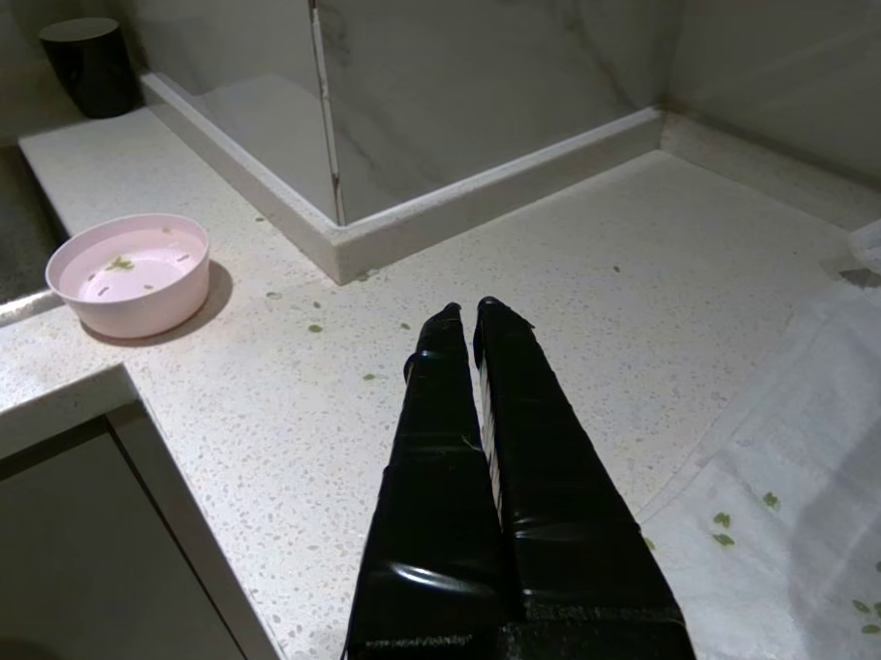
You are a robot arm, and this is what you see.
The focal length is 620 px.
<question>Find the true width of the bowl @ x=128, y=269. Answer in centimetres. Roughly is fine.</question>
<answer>12</answer>
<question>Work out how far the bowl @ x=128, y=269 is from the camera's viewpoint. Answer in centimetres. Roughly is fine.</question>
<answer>52</answer>
